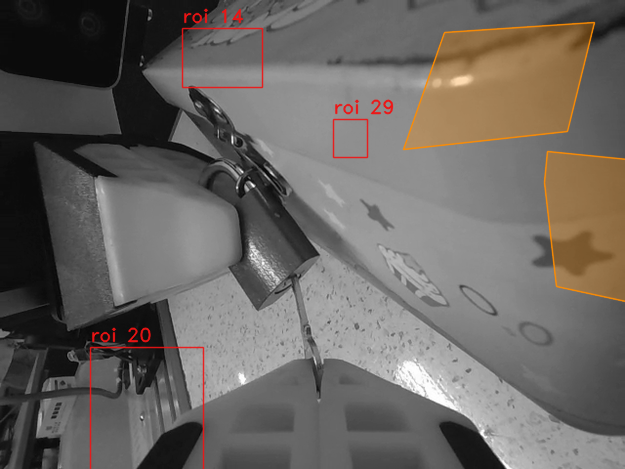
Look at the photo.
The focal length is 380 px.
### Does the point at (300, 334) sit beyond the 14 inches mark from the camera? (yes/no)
no

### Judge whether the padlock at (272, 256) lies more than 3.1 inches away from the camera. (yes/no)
yes

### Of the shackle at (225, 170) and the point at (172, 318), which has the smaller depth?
the shackle at (225, 170)

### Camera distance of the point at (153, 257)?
4.0 inches

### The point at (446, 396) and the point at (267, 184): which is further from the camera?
the point at (446, 396)

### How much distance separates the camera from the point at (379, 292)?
7.7 inches

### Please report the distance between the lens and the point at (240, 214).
4.1 inches

